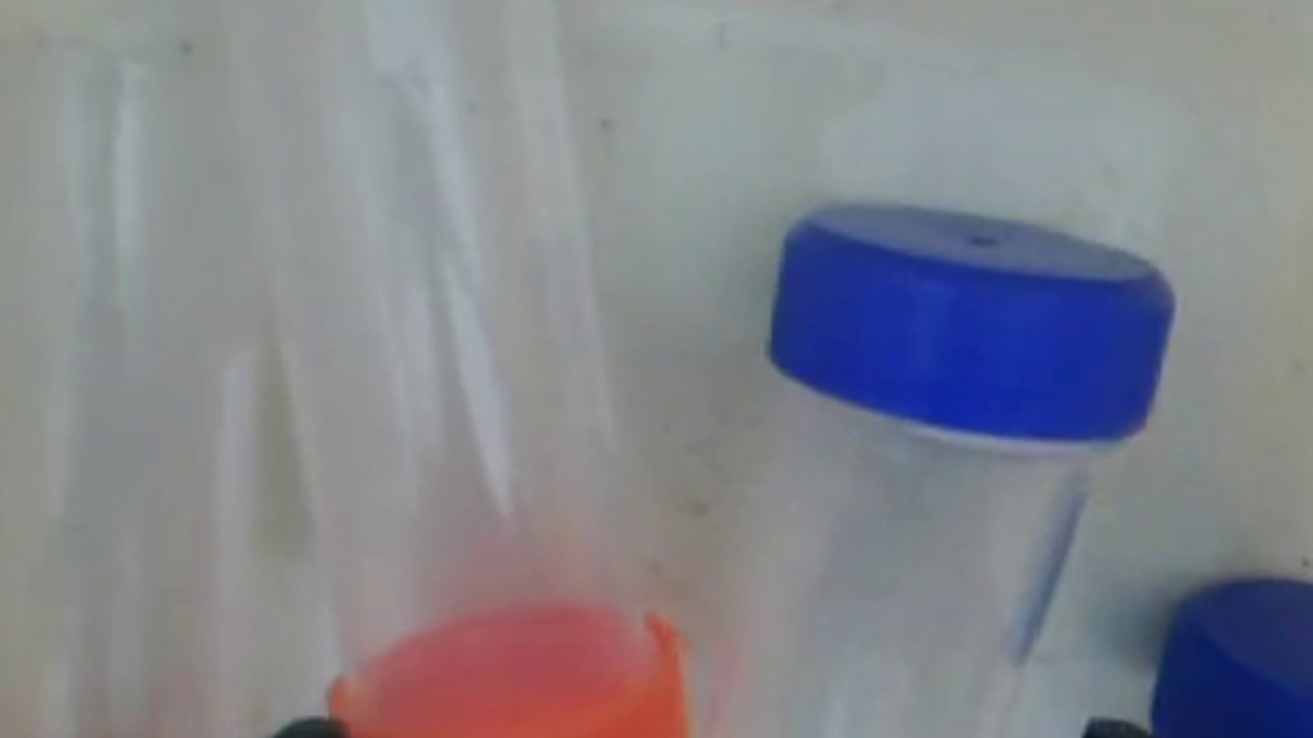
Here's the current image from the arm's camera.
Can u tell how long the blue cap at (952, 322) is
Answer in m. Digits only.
0.036
